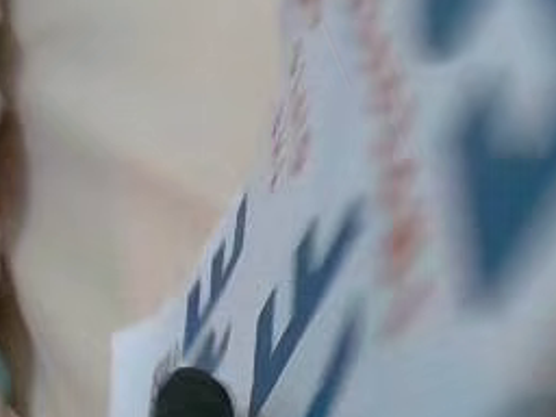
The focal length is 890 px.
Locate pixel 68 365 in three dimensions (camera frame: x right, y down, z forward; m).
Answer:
(-0.071, 0.053, 0.295)

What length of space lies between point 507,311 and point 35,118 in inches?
14.56

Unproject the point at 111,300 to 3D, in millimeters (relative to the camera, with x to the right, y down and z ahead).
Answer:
(-54, 30, 286)

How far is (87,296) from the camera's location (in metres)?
0.30

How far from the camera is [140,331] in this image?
21.8 cm

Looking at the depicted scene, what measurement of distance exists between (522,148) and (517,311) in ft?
0.04

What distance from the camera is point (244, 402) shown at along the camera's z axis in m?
0.10

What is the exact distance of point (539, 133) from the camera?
0.186 feet

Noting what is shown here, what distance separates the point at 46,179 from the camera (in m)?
0.37

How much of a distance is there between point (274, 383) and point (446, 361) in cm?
3.5

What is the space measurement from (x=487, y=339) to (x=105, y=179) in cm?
27.5

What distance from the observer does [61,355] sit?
0.30 metres

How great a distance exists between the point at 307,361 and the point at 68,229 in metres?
0.26

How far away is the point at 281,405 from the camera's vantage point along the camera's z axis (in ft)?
0.29

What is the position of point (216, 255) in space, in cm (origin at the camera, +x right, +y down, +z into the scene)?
(-1.2, 0.9, 17.6)

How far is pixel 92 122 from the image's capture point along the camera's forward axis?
0.35 metres

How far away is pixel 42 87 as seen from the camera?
0.41 m
